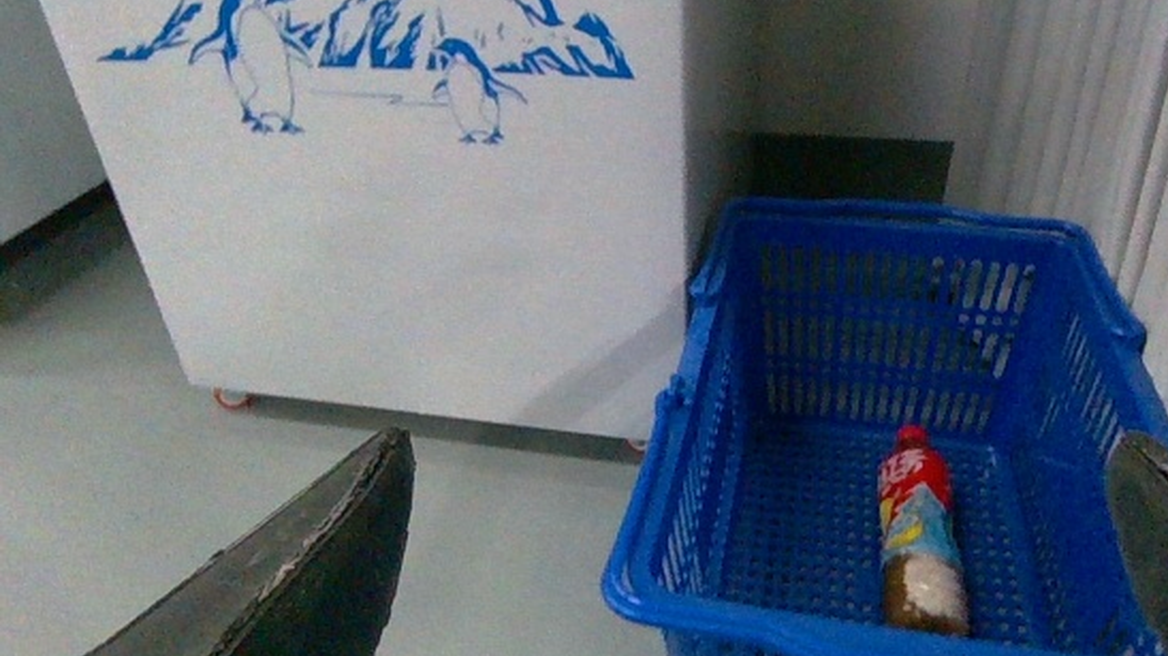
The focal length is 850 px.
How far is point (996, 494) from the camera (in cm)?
75.8
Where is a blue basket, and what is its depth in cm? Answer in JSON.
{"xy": [677, 454], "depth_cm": 52.8}
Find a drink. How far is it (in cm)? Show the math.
Location: (921, 545)
Edge pixels: (881, 533), (954, 530)
Size in the image = √((954 - 881)² + (533 - 530)²) = 73 px
Real size ≈ 5.7 cm
Depth = focal length · real size / size in the image = 850 · 5.7 / 73 = 66.4 cm
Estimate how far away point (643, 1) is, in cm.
56.1
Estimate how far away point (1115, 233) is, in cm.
68.0
